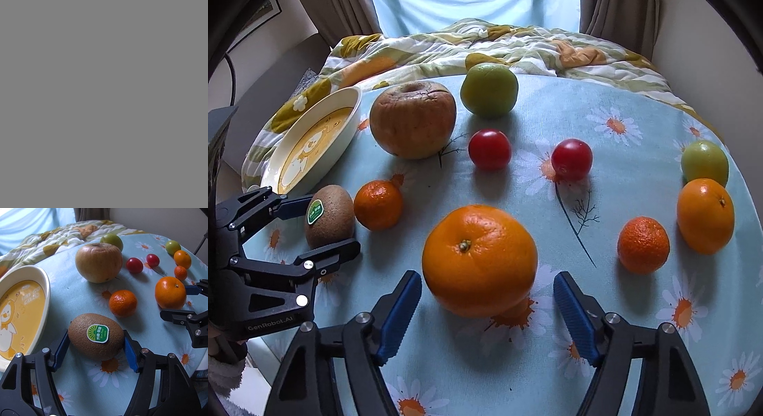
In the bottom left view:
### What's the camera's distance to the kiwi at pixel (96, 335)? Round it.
4 in

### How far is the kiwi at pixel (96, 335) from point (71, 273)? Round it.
5 in

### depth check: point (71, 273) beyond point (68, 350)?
yes

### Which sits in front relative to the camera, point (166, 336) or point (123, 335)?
point (123, 335)

